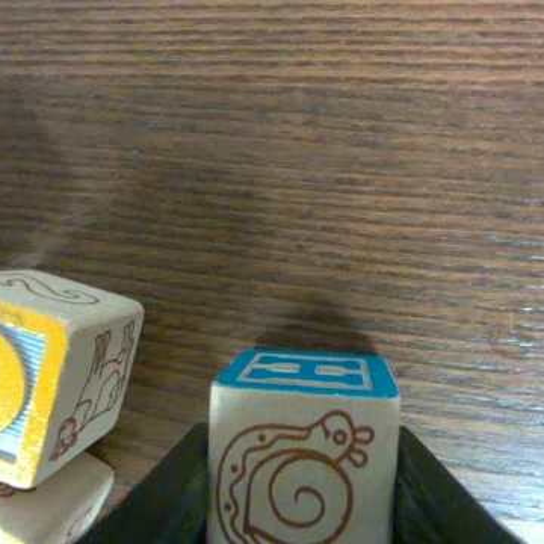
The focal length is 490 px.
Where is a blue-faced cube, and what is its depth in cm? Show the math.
Location: (304, 423)
Opposite edges: (209, 445), (396, 448)
Size in pixels = sqrt((396 - 209)^2 + (448 - 445)^2) = 187 px
True size ≈ 3.0 cm
Depth = focal length * true size / size in pixels = 490 * 3.0 / 187 = 7.9 cm
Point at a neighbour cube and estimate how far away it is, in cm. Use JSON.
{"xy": [18, 339], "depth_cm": 8.2}
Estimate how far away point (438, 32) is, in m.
0.10
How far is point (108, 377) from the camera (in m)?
0.10
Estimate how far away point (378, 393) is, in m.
0.08
